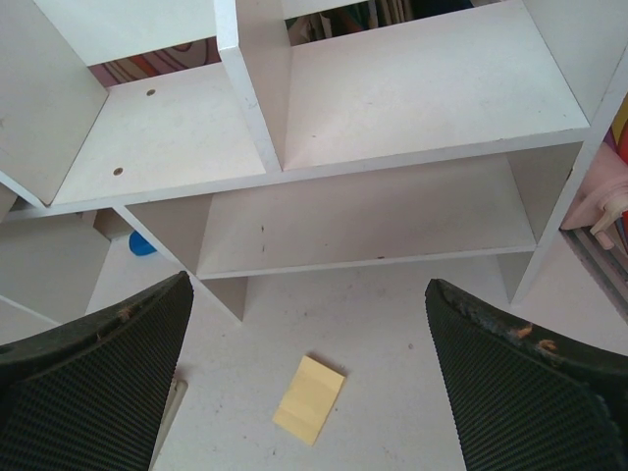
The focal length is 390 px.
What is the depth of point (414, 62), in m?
0.282
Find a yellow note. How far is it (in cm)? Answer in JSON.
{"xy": [308, 401], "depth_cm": 40.8}
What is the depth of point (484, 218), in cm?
34.5
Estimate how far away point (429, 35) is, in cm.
29.5
